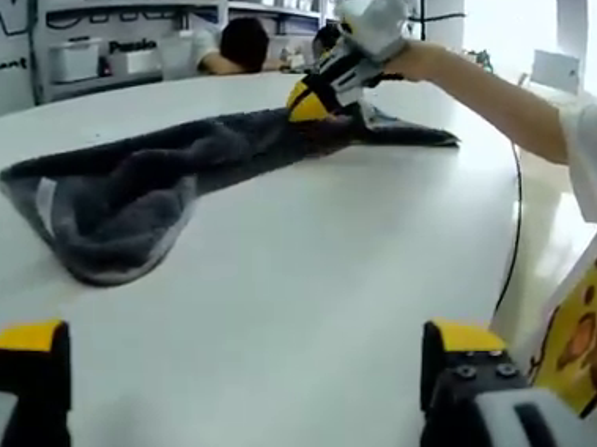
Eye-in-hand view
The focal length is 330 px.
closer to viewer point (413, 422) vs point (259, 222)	point (413, 422)
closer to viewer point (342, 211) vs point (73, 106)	point (342, 211)
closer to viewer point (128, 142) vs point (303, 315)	point (303, 315)
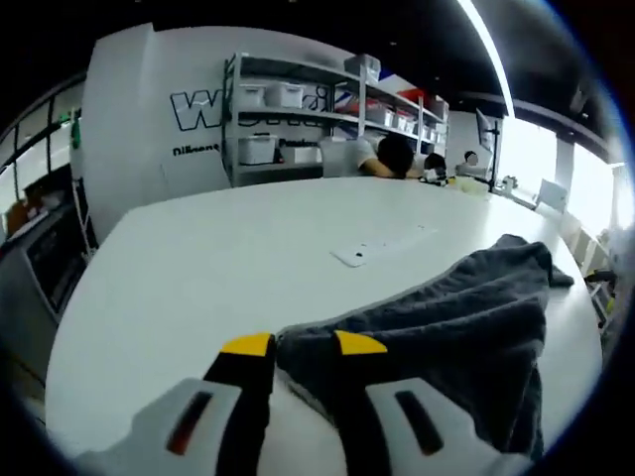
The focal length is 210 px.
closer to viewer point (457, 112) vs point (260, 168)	point (260, 168)
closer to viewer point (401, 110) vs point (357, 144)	point (357, 144)
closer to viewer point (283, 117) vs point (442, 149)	point (283, 117)
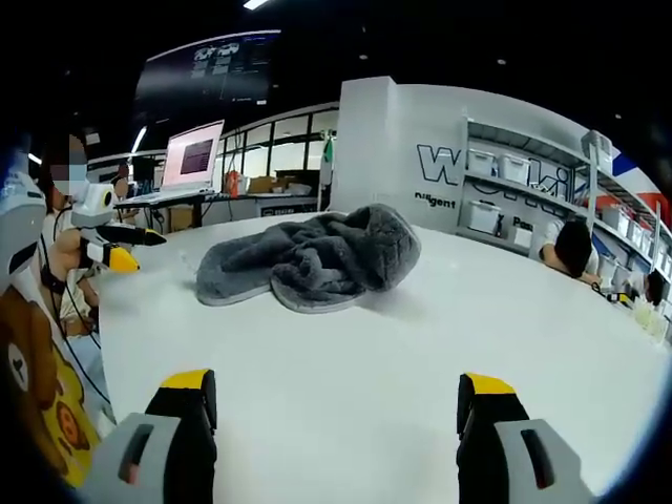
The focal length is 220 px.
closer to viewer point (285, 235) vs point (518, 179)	point (285, 235)
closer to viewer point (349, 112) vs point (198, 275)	point (198, 275)
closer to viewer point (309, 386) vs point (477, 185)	point (309, 386)
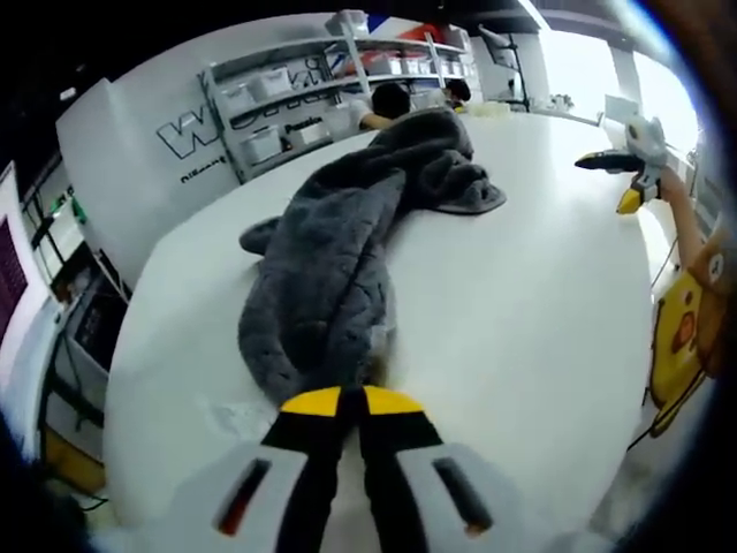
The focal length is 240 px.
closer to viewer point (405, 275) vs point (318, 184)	point (405, 275)
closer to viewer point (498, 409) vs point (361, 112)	point (498, 409)
